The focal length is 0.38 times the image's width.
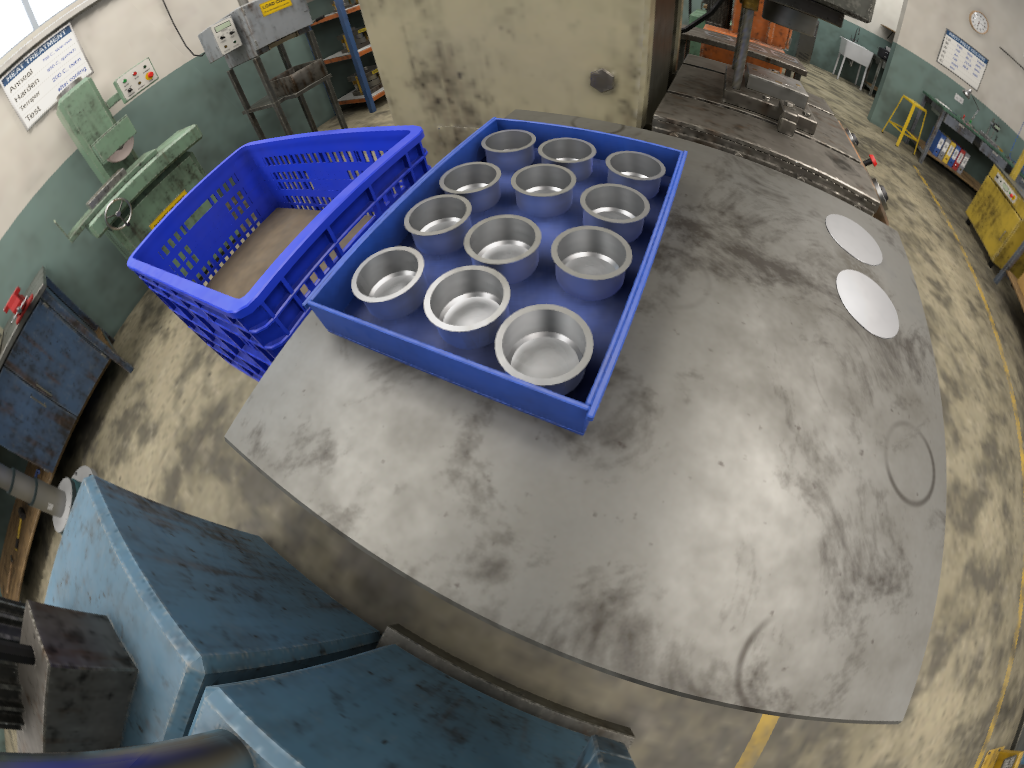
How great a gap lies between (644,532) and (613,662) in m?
0.10

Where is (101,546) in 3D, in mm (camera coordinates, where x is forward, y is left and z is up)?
(394, 779, -308)

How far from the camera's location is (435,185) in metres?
0.44

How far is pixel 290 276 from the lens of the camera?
43.8 centimetres

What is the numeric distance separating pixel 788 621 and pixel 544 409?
263mm

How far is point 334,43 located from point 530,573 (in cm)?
434.0

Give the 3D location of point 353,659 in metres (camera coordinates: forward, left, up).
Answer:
(0.623, 0.329, -0.572)

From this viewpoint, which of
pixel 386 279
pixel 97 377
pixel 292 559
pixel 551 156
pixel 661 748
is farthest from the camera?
pixel 97 377

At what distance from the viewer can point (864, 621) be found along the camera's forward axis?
188 millimetres

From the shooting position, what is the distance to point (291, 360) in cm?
36.8

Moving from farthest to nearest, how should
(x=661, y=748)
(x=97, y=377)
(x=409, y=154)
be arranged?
(x=97, y=377), (x=661, y=748), (x=409, y=154)

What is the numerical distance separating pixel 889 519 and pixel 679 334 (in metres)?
0.28

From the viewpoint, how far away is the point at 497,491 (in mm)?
287

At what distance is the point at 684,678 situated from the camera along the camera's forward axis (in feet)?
0.66

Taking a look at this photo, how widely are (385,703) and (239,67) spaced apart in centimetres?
385.2

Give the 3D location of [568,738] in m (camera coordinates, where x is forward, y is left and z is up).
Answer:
(0.640, -0.132, -0.829)

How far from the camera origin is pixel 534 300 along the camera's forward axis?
0.36m

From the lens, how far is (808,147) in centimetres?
58.2

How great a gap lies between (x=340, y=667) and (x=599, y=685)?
0.69 metres

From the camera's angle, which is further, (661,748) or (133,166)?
(133,166)

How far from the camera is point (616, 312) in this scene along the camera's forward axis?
0.35 metres

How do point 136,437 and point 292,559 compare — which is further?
point 136,437

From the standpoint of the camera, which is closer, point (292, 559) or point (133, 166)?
point (292, 559)
